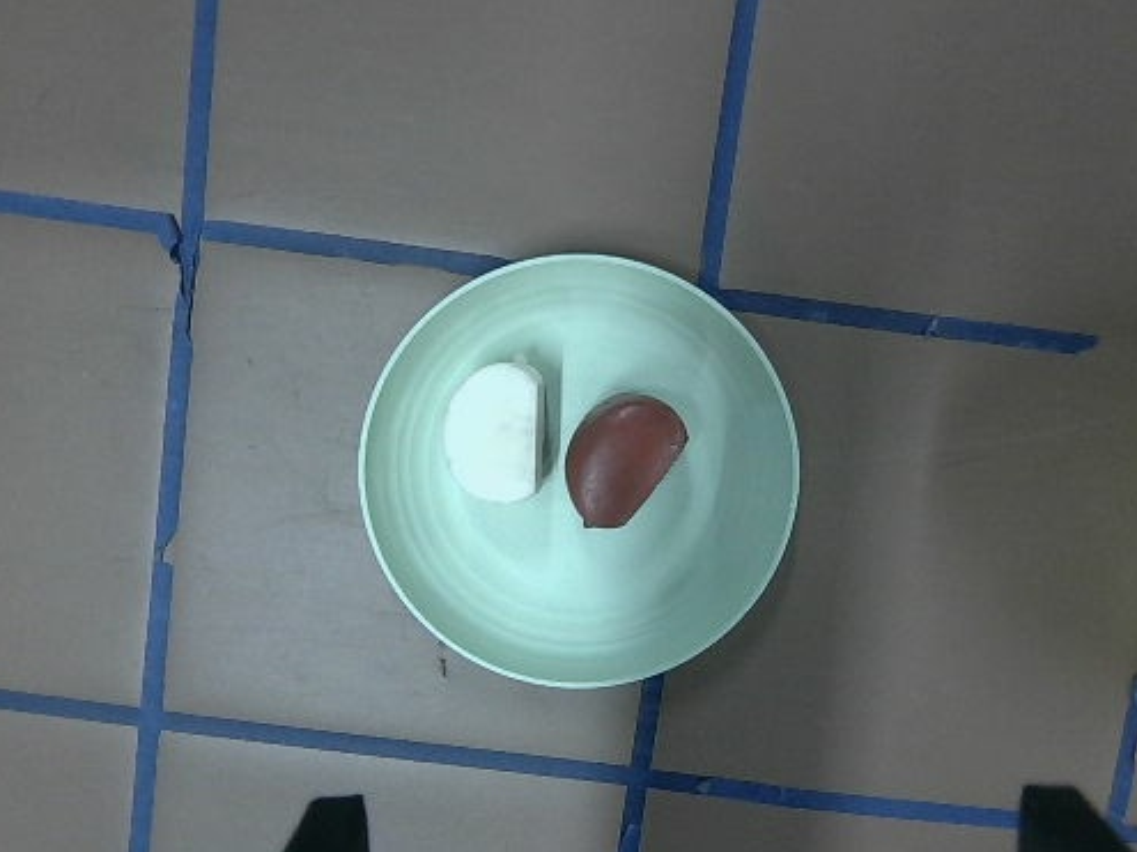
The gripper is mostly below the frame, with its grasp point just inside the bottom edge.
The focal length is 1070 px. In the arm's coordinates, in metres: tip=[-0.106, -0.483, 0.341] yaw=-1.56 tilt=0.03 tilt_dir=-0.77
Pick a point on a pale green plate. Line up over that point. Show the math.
Pale green plate: at (547, 598)
Going straight down, the gripper lands at: (620, 508)
Gap right in the picture ≈ -0.035 m
Gap up in the picture ≈ -0.049 m
Picture right, in the arm's axes = (cos(yaw), sin(yaw)) = (cos(-1.56), sin(-1.56)) = (0.011, -1.000)
Picture up, in the arm's axes = (-sin(yaw), cos(yaw)) = (1.000, 0.011)
Move = gap right × picture right + gap up × picture up = -0.035 × (0.011, -1.000) + (-0.049) × (1.000, 0.011) = (-0.049, 0.034) m
New position = tip + move = (-0.106, -0.483) + (-0.049, 0.034) = (-0.155, -0.449) m
Length of the move = √((-0.049)² + 0.034²) = 0.060 m
Lined up to begin with (within 0.02 m)? 0.060 ≥ 0.02, so no
